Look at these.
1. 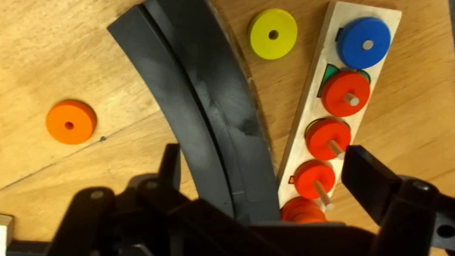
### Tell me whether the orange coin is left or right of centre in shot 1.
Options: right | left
left

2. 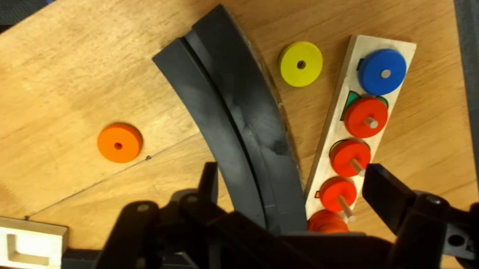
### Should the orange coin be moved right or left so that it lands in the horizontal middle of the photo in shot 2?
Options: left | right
right

